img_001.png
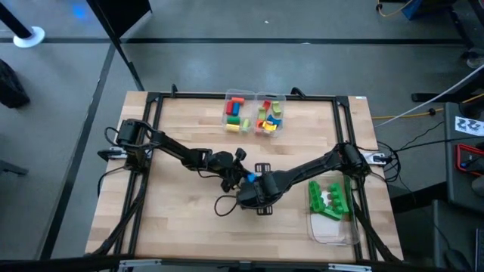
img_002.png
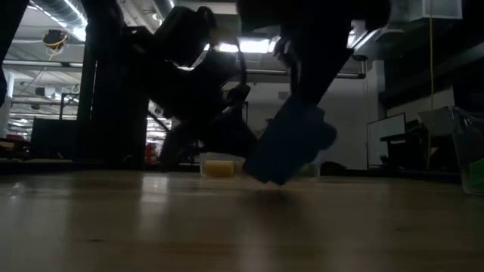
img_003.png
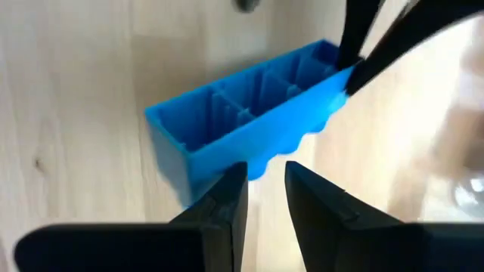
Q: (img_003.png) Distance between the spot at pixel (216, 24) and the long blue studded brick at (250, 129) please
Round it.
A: 10cm.
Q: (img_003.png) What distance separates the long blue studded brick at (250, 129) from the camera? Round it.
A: 10cm.
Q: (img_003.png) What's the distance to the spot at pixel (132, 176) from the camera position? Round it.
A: 18cm.
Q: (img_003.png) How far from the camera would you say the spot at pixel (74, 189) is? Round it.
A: 18cm.
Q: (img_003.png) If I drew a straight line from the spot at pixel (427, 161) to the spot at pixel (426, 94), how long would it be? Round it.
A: 7cm.
